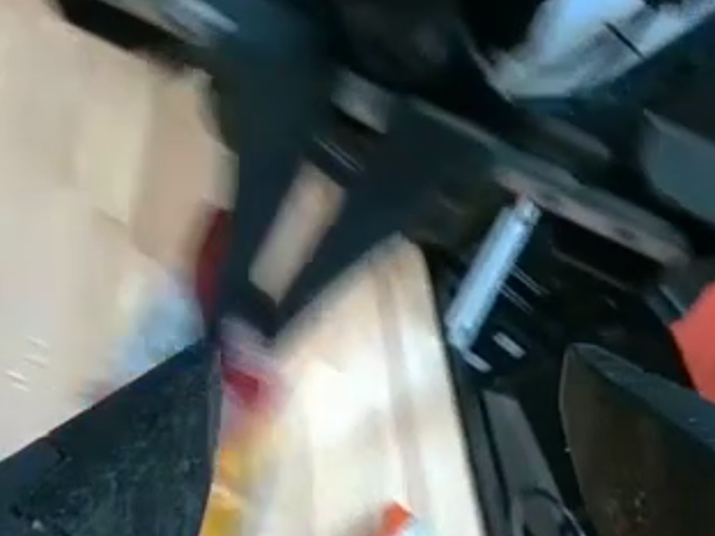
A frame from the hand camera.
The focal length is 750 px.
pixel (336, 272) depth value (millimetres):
165
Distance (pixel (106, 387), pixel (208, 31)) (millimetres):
221
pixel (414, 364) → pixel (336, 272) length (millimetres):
463
